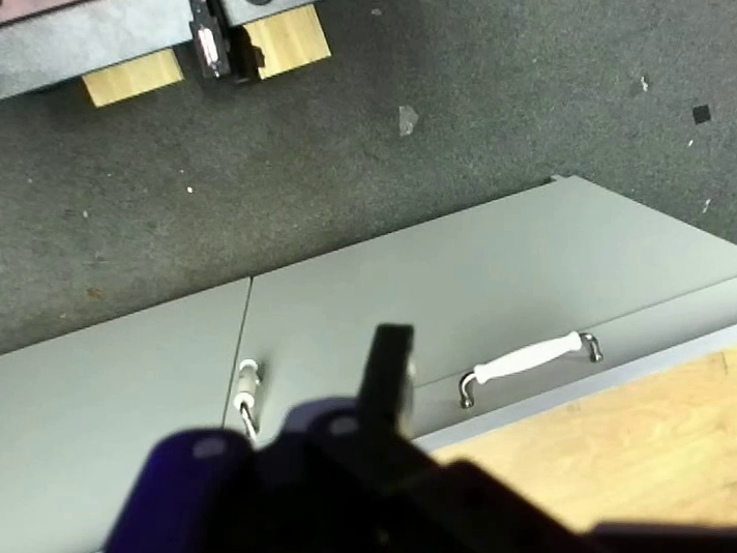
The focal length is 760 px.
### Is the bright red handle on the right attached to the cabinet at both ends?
The handle on the right is white, not red, and its metal ends are both attached to the cabinet.

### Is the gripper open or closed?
It's not possible to tell, because the gripper parts are too dark and blurry.

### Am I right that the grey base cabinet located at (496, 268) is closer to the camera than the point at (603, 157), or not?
Yes

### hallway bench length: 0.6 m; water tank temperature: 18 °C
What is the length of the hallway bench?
The hallway bench is 0.6 m long.

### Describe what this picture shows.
Grey cabinet fronts with white and metal handles stand on a dark, speckled floor, with a light wood surface at the lower right and blurry dark gripper parts in the foreground.

